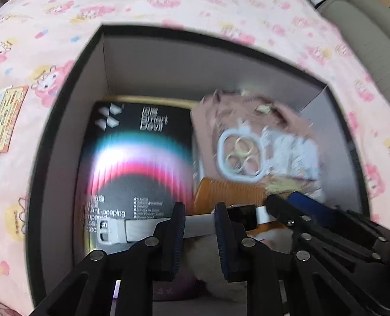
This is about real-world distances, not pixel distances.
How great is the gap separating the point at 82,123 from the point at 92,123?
1.6cm

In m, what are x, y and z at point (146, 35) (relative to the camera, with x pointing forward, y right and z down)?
(0.144, -0.048, -0.119)

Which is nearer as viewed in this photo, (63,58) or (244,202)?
(244,202)

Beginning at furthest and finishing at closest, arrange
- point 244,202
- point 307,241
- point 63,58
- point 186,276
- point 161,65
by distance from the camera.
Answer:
point 63,58, point 161,65, point 244,202, point 186,276, point 307,241

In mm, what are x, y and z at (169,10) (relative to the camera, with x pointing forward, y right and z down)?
(300, -58, -327)

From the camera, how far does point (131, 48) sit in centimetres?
15.4

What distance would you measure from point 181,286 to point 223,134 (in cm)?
14.1

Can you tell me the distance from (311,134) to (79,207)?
27.7cm

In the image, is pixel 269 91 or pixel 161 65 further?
pixel 269 91

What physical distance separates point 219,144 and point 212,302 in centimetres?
13.7

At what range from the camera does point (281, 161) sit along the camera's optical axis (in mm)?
177

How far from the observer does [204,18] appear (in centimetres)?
32.1

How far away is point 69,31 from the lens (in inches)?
8.57

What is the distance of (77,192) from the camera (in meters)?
0.127

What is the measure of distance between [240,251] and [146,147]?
0.119 metres

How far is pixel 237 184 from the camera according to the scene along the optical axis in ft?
0.512

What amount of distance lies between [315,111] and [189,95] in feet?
0.623

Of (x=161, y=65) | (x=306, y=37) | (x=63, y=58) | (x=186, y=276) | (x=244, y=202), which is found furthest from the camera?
(x=306, y=37)

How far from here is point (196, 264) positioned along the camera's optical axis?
0.114 meters

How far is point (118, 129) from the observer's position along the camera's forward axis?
0.157 m

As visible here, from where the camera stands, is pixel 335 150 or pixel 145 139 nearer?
pixel 145 139

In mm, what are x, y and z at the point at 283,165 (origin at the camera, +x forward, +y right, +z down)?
(176, 94, 8)

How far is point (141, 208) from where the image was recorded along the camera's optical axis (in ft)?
0.451
